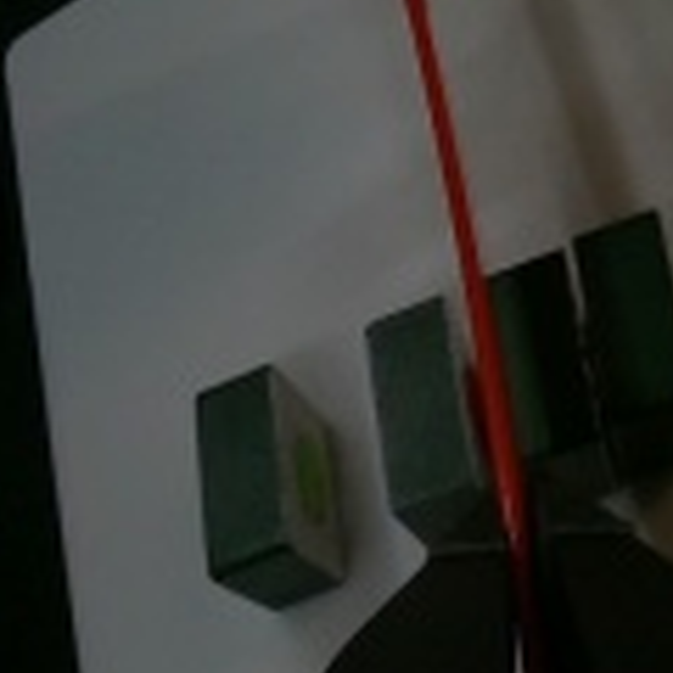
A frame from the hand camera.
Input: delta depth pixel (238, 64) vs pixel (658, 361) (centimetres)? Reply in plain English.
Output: Pixel (238, 64) sits 12.4cm further back.
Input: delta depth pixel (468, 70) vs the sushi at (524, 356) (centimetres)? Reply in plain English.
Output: Pixel (468, 70) sits 7.7cm further back.
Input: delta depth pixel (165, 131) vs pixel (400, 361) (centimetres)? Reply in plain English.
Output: Pixel (165, 131) sits 10.3cm further back.
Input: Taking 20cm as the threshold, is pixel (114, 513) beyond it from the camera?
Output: yes
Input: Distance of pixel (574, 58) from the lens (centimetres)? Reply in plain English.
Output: Approximately 23.6cm.
